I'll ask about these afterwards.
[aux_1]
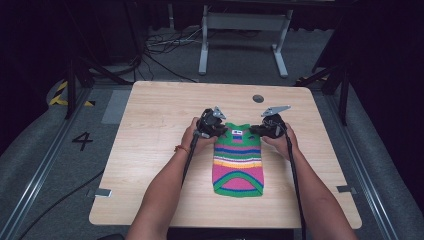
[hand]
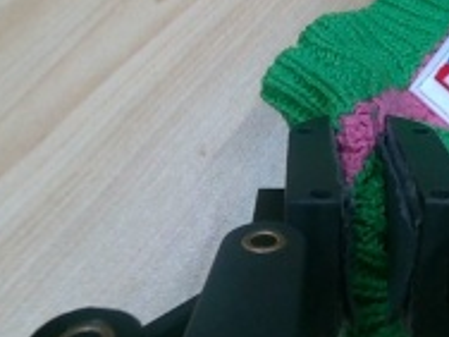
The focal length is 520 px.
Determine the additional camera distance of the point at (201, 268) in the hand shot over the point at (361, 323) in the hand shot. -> ~1.5 inches
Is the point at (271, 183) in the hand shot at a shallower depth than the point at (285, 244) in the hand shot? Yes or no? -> no
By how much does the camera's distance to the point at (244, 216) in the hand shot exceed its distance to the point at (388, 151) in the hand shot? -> ~1.6 inches
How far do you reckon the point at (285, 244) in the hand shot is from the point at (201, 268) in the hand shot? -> ~2.4 inches
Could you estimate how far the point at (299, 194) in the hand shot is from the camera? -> ~3.2 inches
